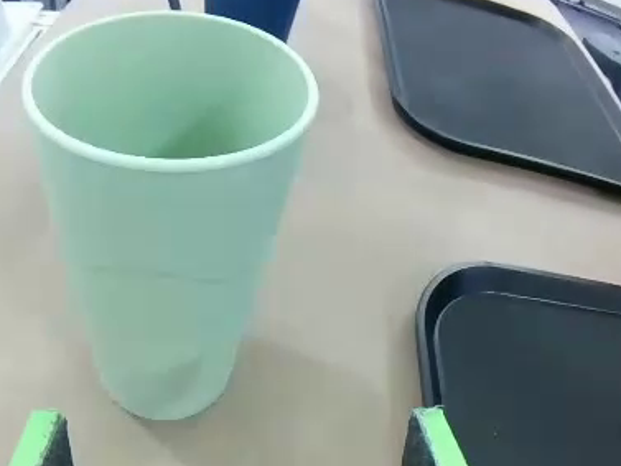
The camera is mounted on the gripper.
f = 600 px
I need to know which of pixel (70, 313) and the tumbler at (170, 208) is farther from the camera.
pixel (70, 313)
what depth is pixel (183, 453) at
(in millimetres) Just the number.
248
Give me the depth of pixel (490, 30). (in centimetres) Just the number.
65.2
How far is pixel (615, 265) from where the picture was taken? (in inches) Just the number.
16.0
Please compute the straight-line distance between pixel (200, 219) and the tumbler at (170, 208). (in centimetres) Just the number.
0.9
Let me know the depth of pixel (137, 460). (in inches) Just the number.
9.5
